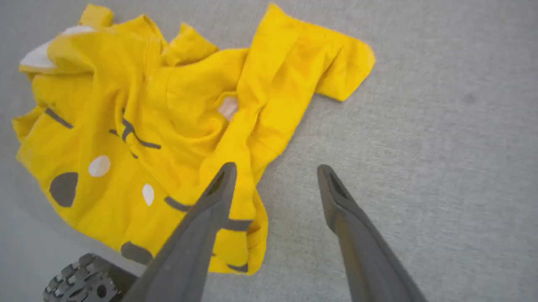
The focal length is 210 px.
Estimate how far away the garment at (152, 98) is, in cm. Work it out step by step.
Real size ≈ 18.4 cm
Endpoints: (50, 41), (268, 163)
Size in pixels = √((268 − 50)² + (163 − 41)²) = 250 px
Depth = focal length × real size ÷ size in pixels = 210 × 18.4 ÷ 250 = 15.5 cm
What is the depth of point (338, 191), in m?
0.090
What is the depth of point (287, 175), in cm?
16.0
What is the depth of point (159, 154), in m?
0.151
